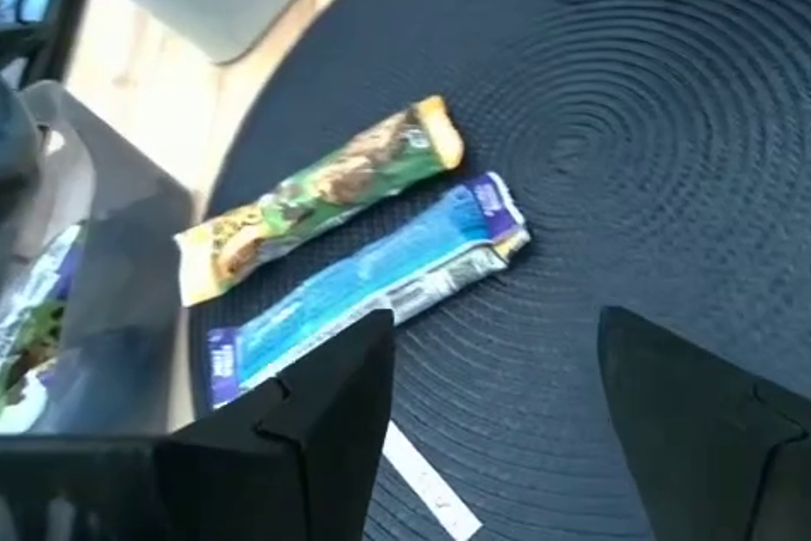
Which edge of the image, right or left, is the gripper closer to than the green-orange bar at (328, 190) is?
right
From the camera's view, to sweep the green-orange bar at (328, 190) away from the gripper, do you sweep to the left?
yes
